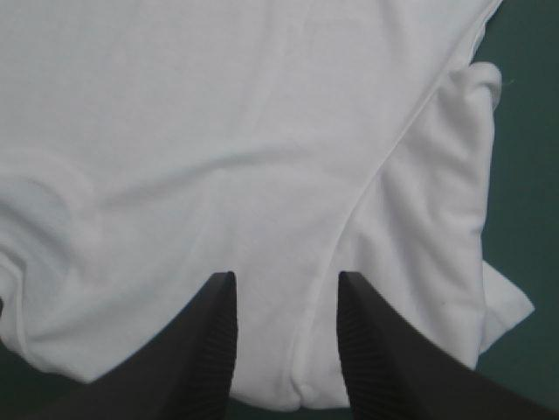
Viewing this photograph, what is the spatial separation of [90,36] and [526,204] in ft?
1.102

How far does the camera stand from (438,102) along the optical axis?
27.3cm

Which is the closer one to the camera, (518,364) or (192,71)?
(518,364)

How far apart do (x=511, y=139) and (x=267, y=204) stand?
15.8 cm

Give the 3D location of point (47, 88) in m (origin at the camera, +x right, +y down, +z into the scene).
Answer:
(-0.181, -0.079, 0.343)

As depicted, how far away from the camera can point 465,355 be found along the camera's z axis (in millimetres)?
235

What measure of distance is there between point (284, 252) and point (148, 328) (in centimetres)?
10.1

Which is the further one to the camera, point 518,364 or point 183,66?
point 183,66

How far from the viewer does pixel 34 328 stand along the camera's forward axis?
276 millimetres

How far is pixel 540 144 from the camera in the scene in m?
0.267

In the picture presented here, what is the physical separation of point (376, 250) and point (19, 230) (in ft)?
0.812

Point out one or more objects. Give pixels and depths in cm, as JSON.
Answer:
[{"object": "sleeve", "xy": [445, 220], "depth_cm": 24.9}]

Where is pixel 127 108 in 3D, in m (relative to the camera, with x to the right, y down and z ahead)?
(-0.112, -0.060, 0.322)

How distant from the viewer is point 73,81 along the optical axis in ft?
1.111

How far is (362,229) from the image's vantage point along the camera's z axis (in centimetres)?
26.3

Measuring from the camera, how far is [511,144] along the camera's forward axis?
0.271 meters

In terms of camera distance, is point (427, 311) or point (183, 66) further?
point (183, 66)

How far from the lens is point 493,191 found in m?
0.266
